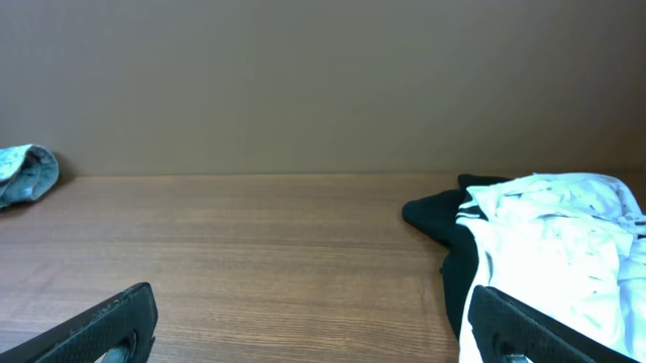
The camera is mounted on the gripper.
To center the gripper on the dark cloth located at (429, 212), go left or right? Right
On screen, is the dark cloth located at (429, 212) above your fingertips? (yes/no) Yes
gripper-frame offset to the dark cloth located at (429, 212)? Right 15.3 centimeters, then down 16.2 centimeters, then forward 33.2 centimeters
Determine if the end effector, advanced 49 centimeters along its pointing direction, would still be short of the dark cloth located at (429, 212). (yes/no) No
